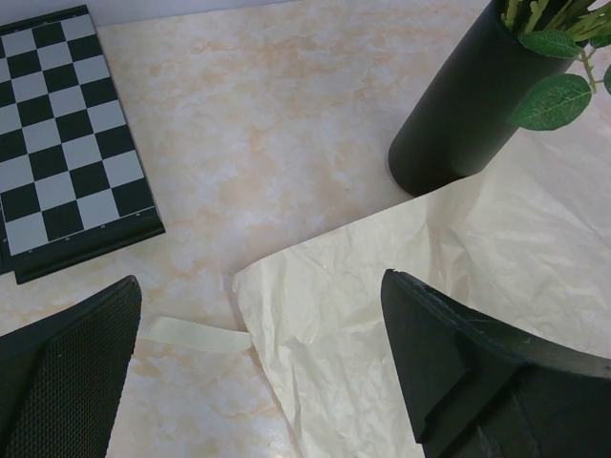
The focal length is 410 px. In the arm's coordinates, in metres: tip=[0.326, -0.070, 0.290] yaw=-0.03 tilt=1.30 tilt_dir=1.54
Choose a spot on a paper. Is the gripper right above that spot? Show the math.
Paper: pixel (534, 239)
Spot straight below the gripper: (260, 367)
Error right in the picture: about 0.301 m
Error up in the picture: about 0.136 m
Picture right, in the arm's axes = (cos(yaw), sin(yaw)) = (cos(-0.03), sin(-0.03)) = (1.000, -0.030)
Picture up, in the arm's axes = (-sin(yaw), cos(yaw)) = (0.030, 1.000)
Move = error right * picture right + error up * picture up = 0.301 * (1.000, -0.030) + 0.136 * (0.030, 1.000) = (0.305, 0.127) m
New position = tip + move = (0.326, -0.070) + (0.305, 0.127) = (0.631, 0.057) m
Length of the move = sqrt(0.305^2 + 0.127^2) = 0.330 m
Lined up (within 0.02 m)? 0.330 >= 0.02, so no
